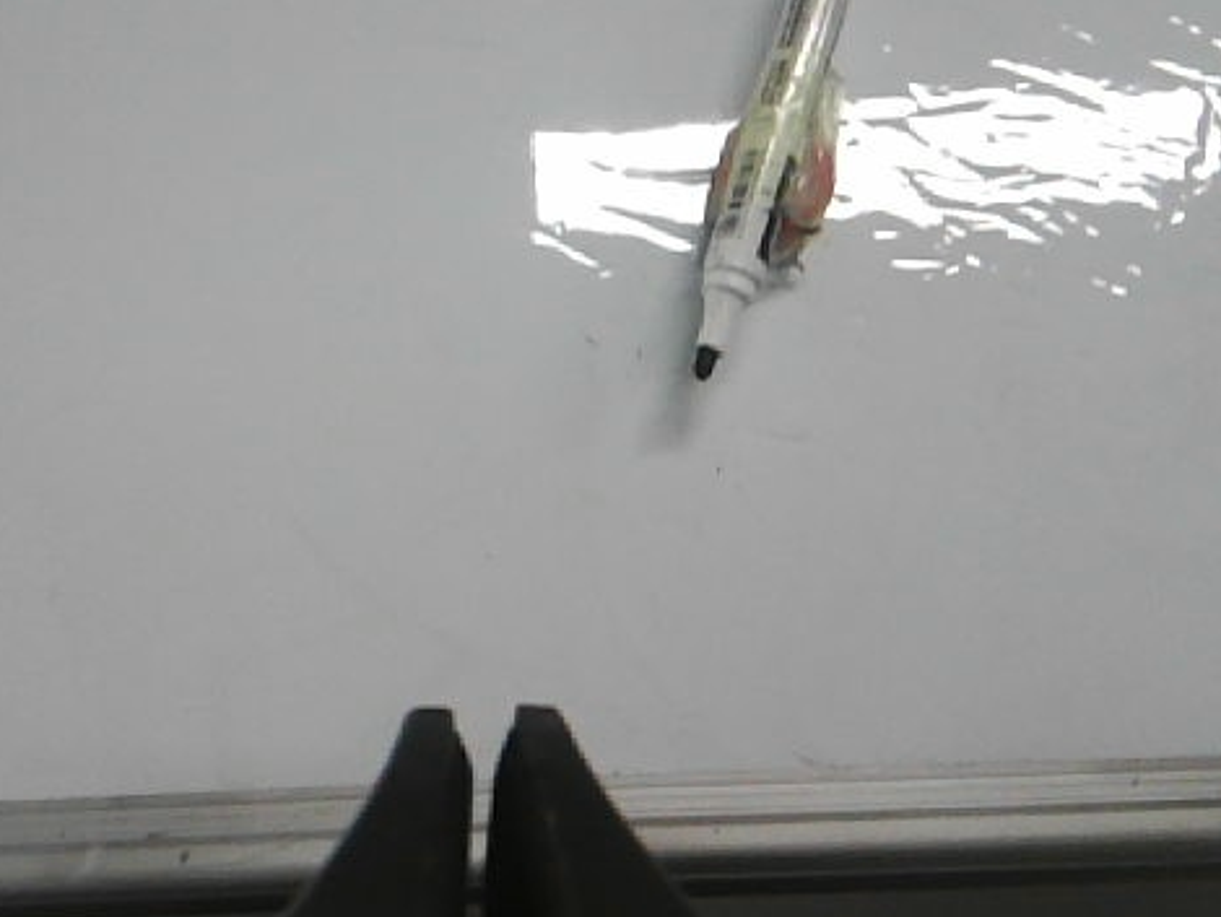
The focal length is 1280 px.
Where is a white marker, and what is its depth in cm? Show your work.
Location: (772, 188)
Opposite edges: (742, 118), (831, 148)
Apparent size = sqrt((831 - 742)^2 + (148 - 118)^2) = 94 px
Physical size: about 2.4 cm
Depth = focal length * physical size / apparent size = 1280 * 2.4 / 94 = 32.7 cm
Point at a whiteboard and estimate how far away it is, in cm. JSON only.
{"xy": [172, 261], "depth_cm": 32.6}
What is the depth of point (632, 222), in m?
0.33
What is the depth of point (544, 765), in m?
0.10
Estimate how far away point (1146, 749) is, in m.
0.29
